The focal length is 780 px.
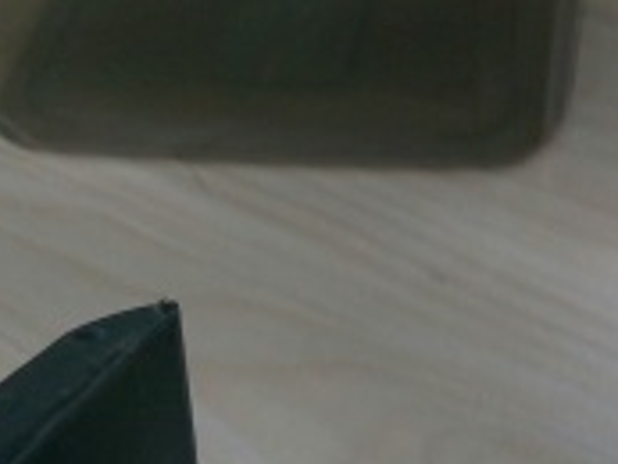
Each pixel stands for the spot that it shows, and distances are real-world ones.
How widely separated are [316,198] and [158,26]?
0.222ft

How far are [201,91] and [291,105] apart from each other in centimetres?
2.4

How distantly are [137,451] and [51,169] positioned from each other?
0.706 feet

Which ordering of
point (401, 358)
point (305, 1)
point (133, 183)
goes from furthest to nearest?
1. point (133, 183)
2. point (401, 358)
3. point (305, 1)

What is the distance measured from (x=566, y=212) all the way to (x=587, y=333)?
39 millimetres

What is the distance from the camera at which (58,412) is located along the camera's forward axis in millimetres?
66

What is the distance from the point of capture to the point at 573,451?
0.183 m

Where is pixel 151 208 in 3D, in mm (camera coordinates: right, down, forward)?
(-47, -7, 258)

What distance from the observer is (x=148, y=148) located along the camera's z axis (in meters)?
0.258

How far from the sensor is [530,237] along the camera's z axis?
0.714 feet

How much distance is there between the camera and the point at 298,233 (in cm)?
23.9

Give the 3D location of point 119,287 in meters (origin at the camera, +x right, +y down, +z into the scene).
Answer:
(-0.054, 0.017, 0.245)

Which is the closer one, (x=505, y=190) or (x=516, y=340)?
(x=516, y=340)

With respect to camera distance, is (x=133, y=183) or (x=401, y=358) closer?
(x=401, y=358)

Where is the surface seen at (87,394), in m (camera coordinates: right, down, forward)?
(-0.018, 0.014, 0.069)

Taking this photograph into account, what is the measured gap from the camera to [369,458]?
19.7 cm

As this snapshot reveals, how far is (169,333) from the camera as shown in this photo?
0.272ft

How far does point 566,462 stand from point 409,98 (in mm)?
104

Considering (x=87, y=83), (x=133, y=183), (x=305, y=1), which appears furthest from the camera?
(x=133, y=183)

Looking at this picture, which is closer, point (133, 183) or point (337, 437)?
point (337, 437)

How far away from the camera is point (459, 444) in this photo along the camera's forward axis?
0.632 feet

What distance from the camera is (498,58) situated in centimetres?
19.3
